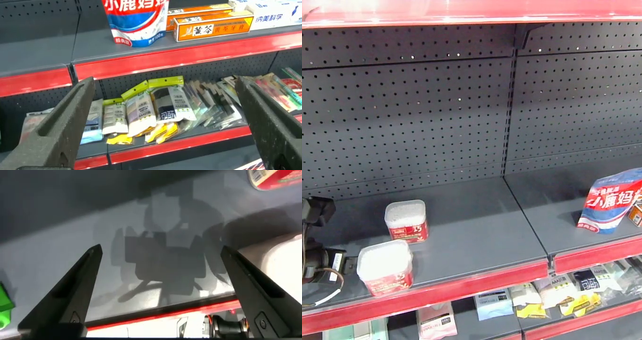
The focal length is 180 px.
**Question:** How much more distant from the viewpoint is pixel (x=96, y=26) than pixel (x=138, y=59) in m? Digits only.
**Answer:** 0.115

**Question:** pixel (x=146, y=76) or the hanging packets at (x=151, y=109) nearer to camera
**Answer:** hanging packets at (x=151, y=109)

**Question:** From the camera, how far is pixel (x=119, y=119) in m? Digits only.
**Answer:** 0.724

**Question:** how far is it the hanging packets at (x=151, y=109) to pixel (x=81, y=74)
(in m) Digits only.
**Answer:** 0.367

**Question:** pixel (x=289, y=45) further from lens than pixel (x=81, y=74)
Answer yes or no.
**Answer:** yes

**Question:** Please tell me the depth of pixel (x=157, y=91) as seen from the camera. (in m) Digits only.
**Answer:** 0.752

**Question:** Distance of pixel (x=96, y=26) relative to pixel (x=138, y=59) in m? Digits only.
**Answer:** 0.202

